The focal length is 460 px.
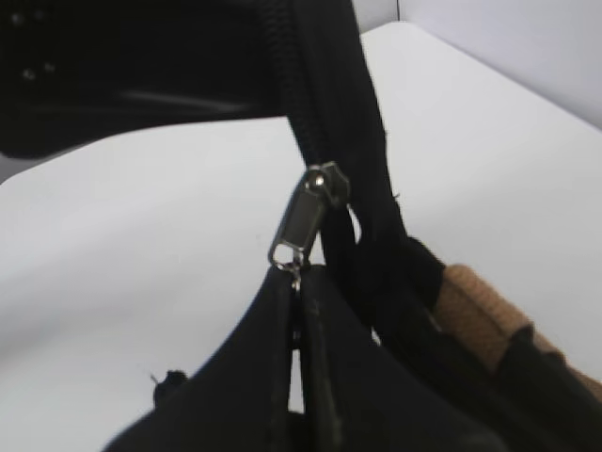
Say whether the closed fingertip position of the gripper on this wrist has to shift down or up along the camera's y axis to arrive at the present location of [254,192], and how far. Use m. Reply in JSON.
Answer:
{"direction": "up", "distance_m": 0.042}

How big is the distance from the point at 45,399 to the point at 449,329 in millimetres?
341

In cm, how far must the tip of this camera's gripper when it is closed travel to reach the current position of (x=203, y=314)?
26.8

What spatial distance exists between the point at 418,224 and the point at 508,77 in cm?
23.3

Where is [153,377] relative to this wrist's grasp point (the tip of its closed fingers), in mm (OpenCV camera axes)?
(-110, 99, 223)

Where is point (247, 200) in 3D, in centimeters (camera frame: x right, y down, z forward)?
(-5.4, -0.9, 44.8)

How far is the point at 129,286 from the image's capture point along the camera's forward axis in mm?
410

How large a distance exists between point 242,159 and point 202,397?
438 millimetres

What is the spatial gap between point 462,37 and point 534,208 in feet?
0.885

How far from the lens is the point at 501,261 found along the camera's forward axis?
33.4 centimetres

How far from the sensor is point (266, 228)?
416mm

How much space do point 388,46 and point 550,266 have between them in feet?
1.160

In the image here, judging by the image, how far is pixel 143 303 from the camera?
394 mm

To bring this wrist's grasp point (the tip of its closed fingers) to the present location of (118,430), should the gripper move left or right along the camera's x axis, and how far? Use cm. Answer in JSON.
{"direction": "left", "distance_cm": 12.7}

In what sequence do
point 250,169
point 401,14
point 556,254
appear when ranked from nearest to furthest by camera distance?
point 556,254 < point 250,169 < point 401,14

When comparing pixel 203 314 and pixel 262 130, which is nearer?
pixel 203 314

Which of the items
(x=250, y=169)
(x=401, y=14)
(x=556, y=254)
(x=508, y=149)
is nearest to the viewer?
(x=556, y=254)

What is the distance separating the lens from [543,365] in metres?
0.116

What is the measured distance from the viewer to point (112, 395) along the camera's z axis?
13.50 inches

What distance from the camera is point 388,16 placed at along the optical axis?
2.105ft

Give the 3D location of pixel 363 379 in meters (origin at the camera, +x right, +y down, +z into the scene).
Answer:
(0.009, 0.026, 0.071)

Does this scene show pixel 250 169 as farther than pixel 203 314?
Yes

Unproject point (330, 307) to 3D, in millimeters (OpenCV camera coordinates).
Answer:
(6, 20, 95)

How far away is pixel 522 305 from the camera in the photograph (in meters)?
0.307

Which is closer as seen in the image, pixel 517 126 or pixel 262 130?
pixel 517 126

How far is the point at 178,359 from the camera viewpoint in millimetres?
349

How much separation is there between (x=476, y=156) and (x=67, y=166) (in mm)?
473
